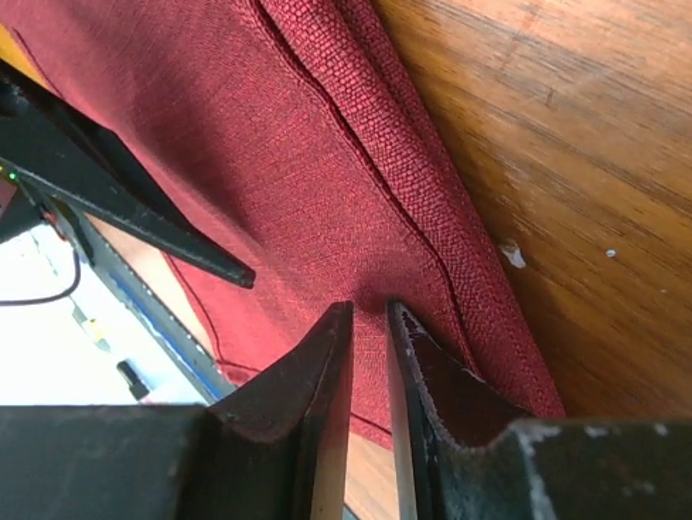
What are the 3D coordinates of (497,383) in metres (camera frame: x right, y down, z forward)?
(0.035, 0.028, 0.126)

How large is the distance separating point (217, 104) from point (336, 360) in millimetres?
93

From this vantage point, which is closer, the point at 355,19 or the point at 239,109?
the point at 355,19

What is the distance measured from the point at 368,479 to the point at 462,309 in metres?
0.19

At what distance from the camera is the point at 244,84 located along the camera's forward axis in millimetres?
144

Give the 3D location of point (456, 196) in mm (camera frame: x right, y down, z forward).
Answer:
(21, -12, 106)

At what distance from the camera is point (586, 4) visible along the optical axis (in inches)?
2.76

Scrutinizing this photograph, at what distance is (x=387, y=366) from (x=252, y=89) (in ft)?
0.28

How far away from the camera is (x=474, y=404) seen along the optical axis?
8.0cm

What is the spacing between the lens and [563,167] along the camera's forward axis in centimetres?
8.7

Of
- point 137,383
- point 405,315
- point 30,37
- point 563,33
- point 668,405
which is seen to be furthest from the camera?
point 137,383

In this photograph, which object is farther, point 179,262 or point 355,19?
point 179,262

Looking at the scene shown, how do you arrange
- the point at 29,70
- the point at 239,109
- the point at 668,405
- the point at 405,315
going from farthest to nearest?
the point at 29,70, the point at 239,109, the point at 405,315, the point at 668,405

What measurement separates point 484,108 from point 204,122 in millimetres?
107

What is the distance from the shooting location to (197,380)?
48.8cm

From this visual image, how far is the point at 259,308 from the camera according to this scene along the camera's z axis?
244 mm

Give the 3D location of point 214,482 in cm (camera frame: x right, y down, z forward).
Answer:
(-0.9, 1.5, 3.9)

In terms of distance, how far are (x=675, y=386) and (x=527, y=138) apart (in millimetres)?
51

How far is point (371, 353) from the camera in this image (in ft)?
0.58

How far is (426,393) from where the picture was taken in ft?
0.28

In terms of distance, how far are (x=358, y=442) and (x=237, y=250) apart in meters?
0.11

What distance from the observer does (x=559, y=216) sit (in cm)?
9.4
